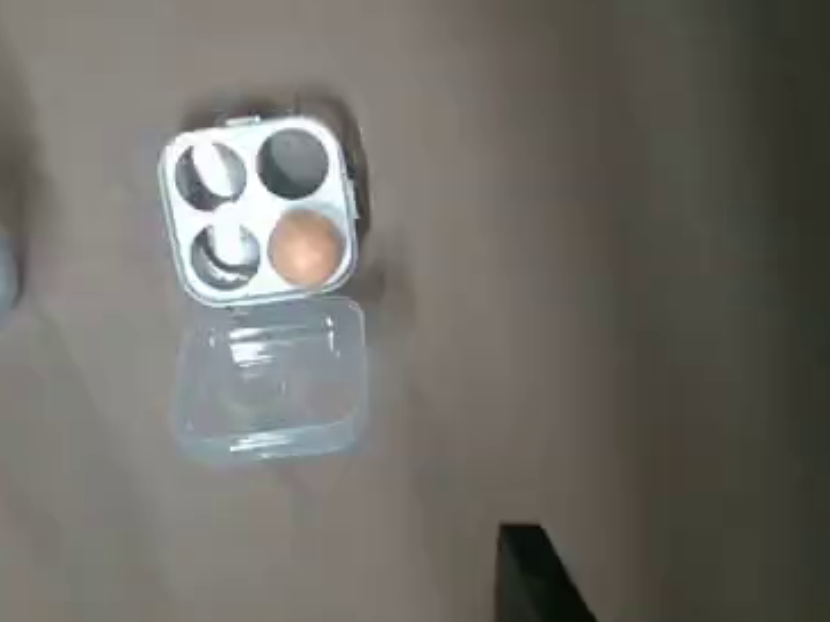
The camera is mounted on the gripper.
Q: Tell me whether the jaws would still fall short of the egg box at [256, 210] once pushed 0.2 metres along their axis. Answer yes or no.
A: Yes.
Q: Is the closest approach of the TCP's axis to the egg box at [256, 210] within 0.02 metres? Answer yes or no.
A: No.
